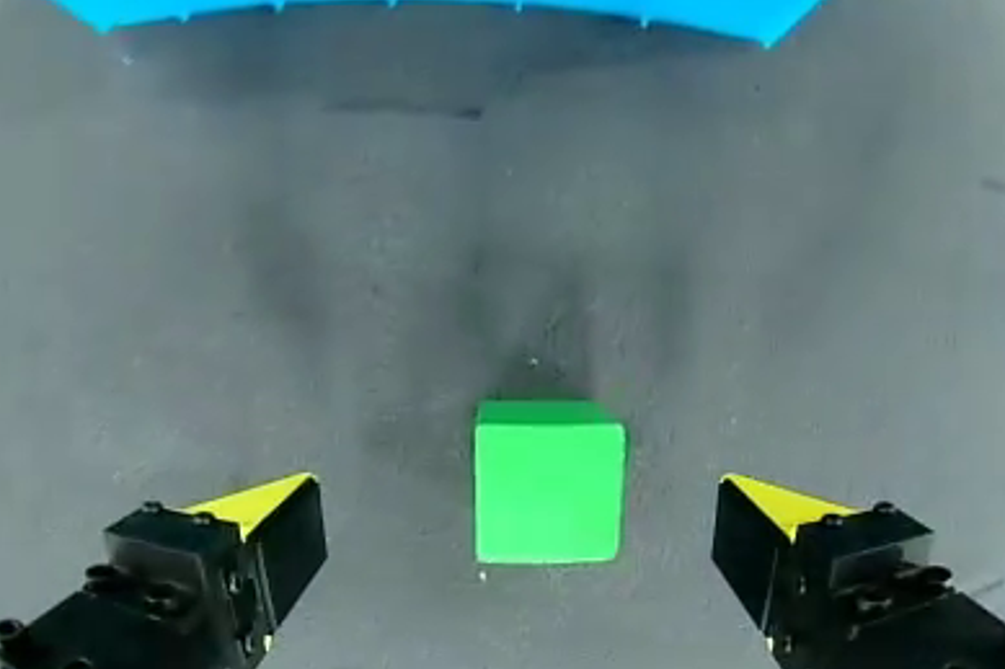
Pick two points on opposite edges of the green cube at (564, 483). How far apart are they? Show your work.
Real size ≈ 2.7 cm
Edge pixels: (476, 483), (623, 483)
Size in pixels = 623 - 476 = 147 px
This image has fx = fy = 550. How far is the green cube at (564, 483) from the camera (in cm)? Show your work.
Depth = focal length * real size / size in pixels = 550 * 2.7 / 147 = 10.1 cm
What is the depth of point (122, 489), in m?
0.117
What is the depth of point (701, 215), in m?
0.130
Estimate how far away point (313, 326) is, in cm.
12.3
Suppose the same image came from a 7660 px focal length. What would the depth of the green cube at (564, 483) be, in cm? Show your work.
Depth = focal length * real size / size in pixels = 7660 * 2.7 / 147 = 140.7 cm
